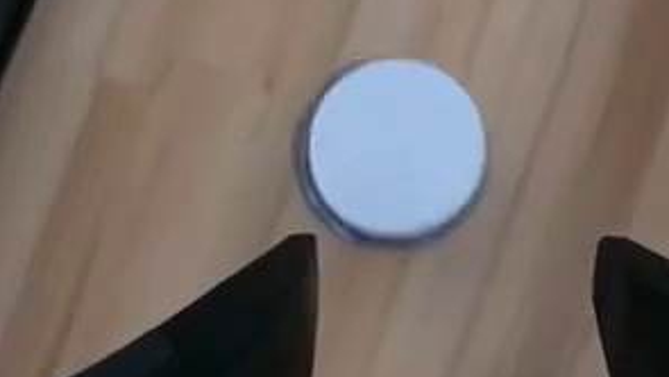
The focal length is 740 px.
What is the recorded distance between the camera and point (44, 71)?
323 millimetres

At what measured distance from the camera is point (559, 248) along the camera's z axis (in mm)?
315

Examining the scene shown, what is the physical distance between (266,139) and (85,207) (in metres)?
0.081

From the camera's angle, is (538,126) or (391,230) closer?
(391,230)

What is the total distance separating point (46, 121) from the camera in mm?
323

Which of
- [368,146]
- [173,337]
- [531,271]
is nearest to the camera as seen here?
[173,337]

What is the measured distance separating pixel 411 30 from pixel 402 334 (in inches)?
5.19

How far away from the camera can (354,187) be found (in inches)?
7.97

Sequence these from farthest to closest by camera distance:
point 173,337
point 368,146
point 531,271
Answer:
point 531,271, point 368,146, point 173,337

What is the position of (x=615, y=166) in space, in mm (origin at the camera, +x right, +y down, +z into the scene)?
(125, -9, 316)

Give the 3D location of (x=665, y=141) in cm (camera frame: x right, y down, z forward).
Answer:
(14.8, -2.1, 31.6)

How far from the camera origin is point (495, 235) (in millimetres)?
316

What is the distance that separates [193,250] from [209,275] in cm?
1.3

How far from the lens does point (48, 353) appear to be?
319 millimetres

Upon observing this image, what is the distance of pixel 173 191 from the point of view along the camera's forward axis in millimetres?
320

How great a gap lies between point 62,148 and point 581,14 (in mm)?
234

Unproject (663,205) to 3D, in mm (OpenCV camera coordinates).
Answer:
(146, 8, 315)

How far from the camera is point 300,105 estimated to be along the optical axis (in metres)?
0.320

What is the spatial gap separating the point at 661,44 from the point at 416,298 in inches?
6.24

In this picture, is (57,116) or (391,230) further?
(57,116)

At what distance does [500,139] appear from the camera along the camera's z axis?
31.8cm

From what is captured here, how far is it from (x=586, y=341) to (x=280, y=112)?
0.166m

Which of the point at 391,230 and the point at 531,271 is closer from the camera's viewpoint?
the point at 391,230
